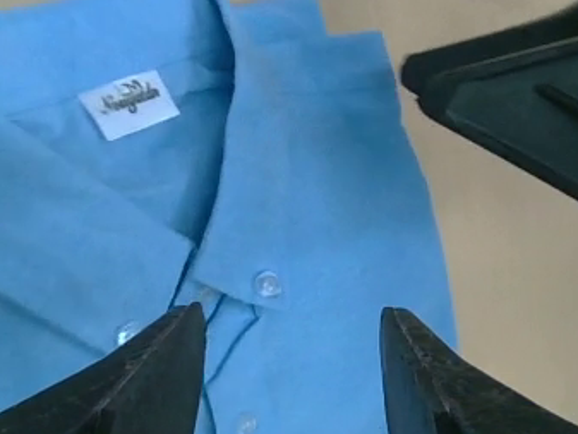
[INFO] pixel (x=66, y=431)-pixel (x=222, y=385) closer to camera: Pixel (x=66, y=431).
[INFO] pixel (x=517, y=294)-pixel (x=30, y=424) closer to camera: Pixel (x=30, y=424).
[INFO] pixel (x=506, y=18)-pixel (x=0, y=225) closer to camera: Pixel (x=0, y=225).
[INFO] d(pixel (x=222, y=385), pixel (x=323, y=229)): 8 cm.
